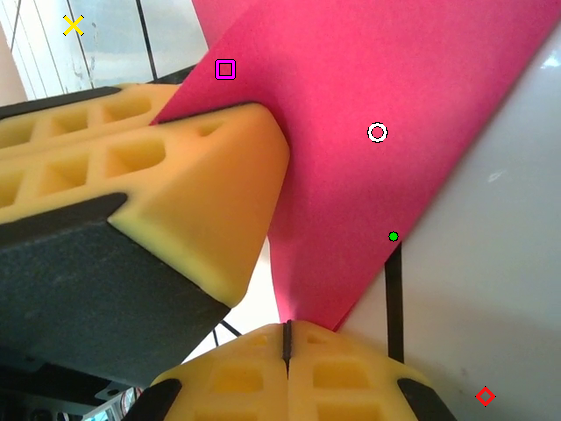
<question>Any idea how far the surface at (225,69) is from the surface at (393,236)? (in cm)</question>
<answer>4.6</answer>
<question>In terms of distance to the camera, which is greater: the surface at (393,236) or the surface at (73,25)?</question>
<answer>surface at (73,25)</answer>
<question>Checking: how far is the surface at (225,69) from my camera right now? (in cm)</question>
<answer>6.9</answer>
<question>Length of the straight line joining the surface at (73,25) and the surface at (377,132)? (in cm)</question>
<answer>21.2</answer>
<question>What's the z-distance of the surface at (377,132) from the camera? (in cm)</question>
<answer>6.1</answer>
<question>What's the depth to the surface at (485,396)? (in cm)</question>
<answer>6.1</answer>
